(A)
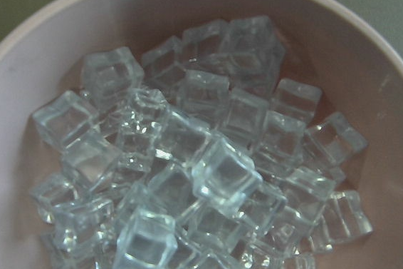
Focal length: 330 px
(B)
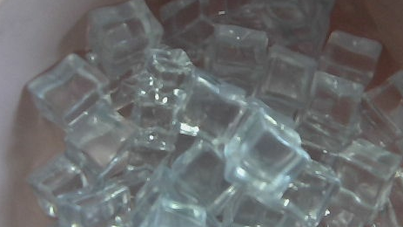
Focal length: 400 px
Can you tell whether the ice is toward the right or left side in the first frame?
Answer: Left
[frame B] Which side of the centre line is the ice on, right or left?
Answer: Left
